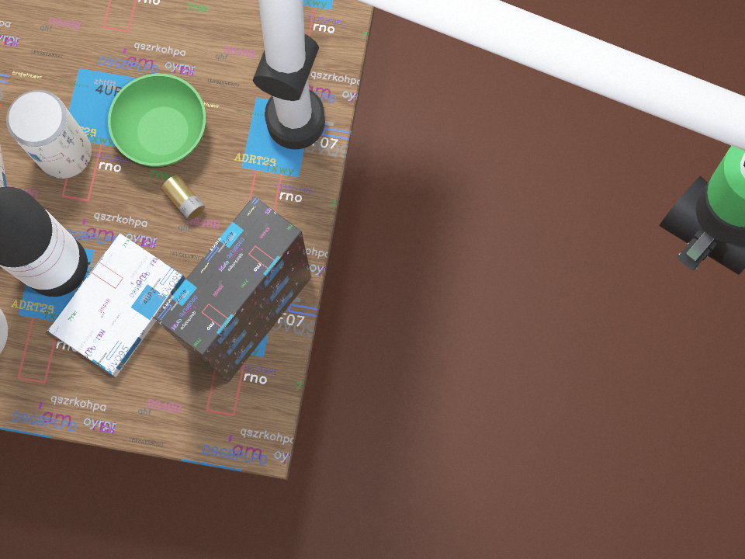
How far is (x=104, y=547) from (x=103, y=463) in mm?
143

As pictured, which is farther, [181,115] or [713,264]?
[713,264]

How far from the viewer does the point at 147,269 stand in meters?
1.261

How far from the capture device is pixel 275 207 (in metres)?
1.302

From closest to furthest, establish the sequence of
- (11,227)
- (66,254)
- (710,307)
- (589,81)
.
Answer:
1. (589,81)
2. (11,227)
3. (66,254)
4. (710,307)

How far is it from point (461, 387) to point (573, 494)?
27.0 cm

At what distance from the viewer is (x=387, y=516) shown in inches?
74.52

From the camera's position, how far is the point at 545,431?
1.927 meters

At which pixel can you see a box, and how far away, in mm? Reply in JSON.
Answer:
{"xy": [238, 289], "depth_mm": 1065}

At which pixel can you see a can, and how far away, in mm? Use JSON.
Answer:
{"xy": [49, 133], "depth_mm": 1192}

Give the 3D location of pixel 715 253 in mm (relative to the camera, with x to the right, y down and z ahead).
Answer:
(369, -28, 1175)

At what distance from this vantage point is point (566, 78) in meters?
0.915

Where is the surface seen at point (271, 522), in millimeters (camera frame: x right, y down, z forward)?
(-175, 419, 1889)

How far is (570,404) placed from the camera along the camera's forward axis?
6.357 ft

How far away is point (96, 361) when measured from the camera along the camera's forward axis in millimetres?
1238

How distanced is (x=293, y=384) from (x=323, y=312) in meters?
0.717

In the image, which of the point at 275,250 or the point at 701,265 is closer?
the point at 275,250

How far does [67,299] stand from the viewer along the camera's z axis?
1.276m

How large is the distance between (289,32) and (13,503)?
119.0 cm
